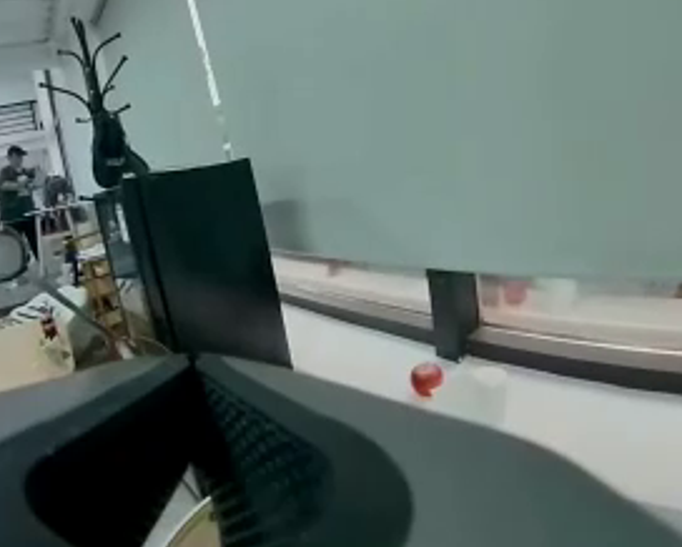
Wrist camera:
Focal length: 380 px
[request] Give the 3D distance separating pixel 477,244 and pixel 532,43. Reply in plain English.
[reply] Straight-line distance, pixel 477,244 to pixel 532,43: 16.5 in.
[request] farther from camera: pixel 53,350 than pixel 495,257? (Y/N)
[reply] Y
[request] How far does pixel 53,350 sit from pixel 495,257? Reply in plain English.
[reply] From pixel 495,257 to pixel 53,350 it is 59.2 in.
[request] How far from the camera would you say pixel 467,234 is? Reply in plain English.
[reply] Pixel 467,234 is at a depth of 34.8 in.
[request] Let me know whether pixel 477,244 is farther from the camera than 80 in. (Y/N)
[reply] N
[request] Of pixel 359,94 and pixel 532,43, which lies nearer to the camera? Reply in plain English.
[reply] Of the two, pixel 359,94 and pixel 532,43, the one nearest the camera is pixel 532,43.
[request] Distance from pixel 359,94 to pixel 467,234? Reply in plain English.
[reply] A string stretched from pixel 467,234 to pixel 359,94 would measure 16.8 in.
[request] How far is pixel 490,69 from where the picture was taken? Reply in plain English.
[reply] The depth at pixel 490,69 is 27.4 in.
